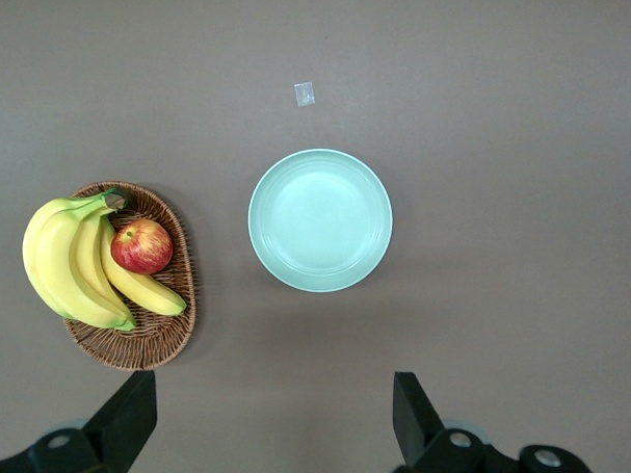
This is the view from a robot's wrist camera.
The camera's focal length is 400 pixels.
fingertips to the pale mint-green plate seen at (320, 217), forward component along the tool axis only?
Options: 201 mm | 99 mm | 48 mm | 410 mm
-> 410 mm
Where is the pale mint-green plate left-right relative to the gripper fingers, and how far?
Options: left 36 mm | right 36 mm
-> right 36 mm
